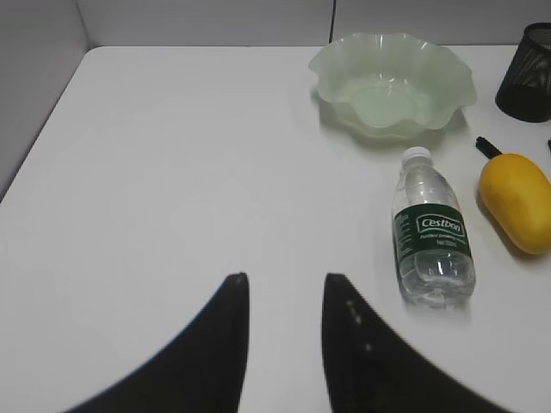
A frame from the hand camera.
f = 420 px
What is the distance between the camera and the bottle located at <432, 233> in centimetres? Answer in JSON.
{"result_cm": 37.2}
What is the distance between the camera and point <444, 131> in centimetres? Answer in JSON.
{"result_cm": 55.0}
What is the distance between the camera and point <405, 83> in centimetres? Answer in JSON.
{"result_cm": 61.3}
